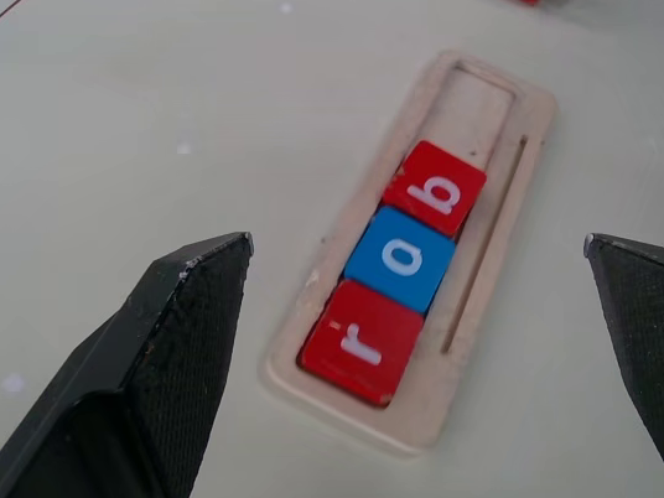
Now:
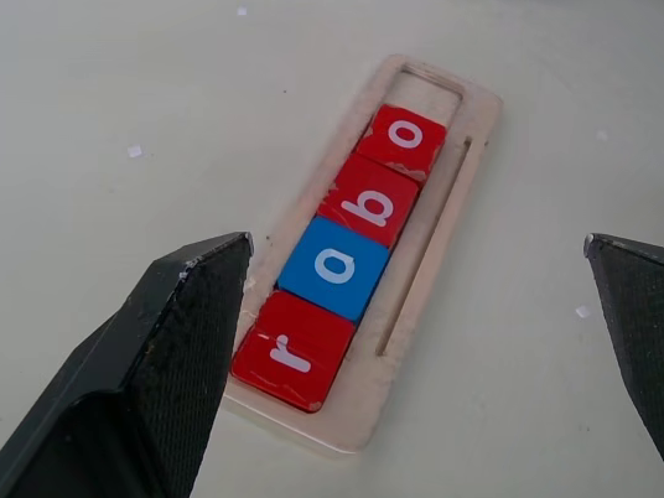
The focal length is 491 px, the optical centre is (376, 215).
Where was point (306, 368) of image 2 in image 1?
[377, 360]
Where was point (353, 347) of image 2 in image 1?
[419, 342]
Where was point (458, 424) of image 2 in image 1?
[526, 424]
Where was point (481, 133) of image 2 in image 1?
[536, 132]
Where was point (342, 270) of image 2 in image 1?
[409, 262]
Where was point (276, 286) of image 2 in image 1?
[343, 276]
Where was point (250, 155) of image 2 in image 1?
[308, 145]
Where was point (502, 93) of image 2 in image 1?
[554, 94]
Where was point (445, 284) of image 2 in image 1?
[506, 282]
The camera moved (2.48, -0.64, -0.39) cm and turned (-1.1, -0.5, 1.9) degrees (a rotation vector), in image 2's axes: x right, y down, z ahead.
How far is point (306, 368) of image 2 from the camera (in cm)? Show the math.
Match in image 1: (377, 360)
Lens distortion: small
With the camera's turn undone = (377, 360) rotated by (1.1, 0.5, -1.9) degrees = (386, 350)
Disparity in x = 386 − 306 = 80 px
Pixels from centre = 386 − 376 = 10 px
Depth = (focal length × move right − pixels from centre × move ahead) / disparity = (491 × 2.48 − 10 × (-0.39)) / 80 = (1217.68 − (-3.9)) / 80 = 1221.58 / 80 = 15.3 cm
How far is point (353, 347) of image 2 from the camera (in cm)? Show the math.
Match in image 1: (419, 342)
Lens distortion: small
With the camera's turn undone = (419, 342) rotated by (1.1, 0.5, -1.9) degrees = (427, 331)
Disparity in x = 427 − 353 = 74 px
Pixels from centre = 427 − 376 = 51 px
Depth = (focal length × move right − pixels from centre × move ahead) / disparity = (491 × 2.48 − 51 × (-0.39)) / 74 = (1217.68 − (-19.89)) / 74 = 1237.57 / 74 = 16.7 cm
